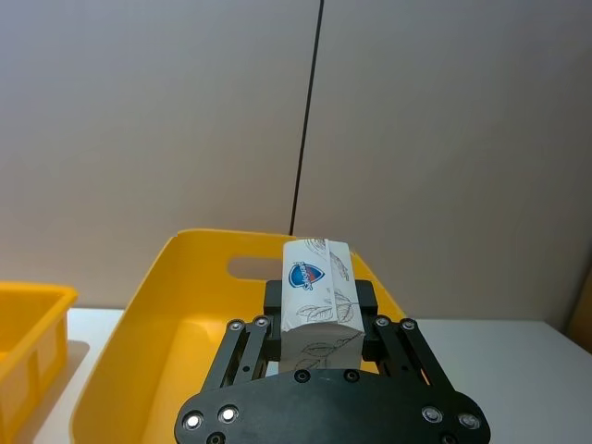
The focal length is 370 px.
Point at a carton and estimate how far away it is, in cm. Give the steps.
Location: (316, 291)
Edge pixels: (281, 304), (358, 306)
Size in pixels = √((358 - 281)² + (306 - 304)²) = 77 px
Actual size ≈ 3.2 cm
Depth = focal length × actual size / size in pixels = 370 × 3.2 / 77 = 15.4 cm
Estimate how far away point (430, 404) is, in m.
0.112
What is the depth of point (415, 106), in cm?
43.4
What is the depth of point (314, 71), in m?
0.403
